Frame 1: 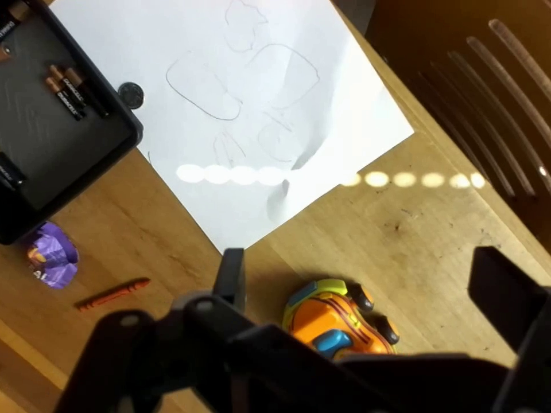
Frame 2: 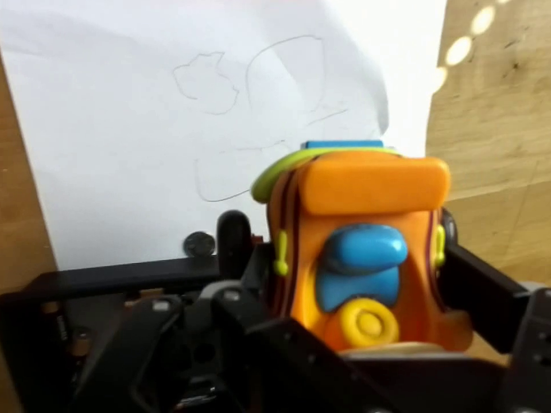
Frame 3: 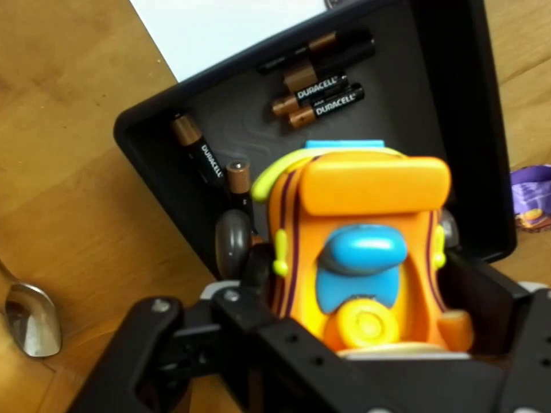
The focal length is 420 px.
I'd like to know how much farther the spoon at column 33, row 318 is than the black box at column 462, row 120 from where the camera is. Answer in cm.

Just about 8.5 cm.

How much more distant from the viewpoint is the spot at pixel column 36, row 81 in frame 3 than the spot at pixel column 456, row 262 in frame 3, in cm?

Looks like 8.4 cm.

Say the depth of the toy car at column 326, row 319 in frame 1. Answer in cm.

Roughly 36.1 cm.

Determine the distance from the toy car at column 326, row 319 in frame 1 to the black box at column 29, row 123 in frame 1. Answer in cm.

Estimated: 32.5 cm.

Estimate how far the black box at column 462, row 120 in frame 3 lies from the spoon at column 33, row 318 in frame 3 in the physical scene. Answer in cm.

That's roughly 32.1 cm.

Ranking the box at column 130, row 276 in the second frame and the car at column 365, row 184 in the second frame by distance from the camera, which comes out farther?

The box, I'd say.

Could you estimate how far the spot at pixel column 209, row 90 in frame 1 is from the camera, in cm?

37.9 cm from the camera.

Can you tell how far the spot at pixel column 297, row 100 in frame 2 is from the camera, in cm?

Estimated at 28.7 cm.

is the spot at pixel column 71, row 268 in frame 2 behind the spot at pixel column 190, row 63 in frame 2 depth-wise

yes

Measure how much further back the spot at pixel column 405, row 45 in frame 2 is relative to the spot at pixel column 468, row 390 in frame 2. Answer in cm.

Roughly 20.2 cm farther from the camera.

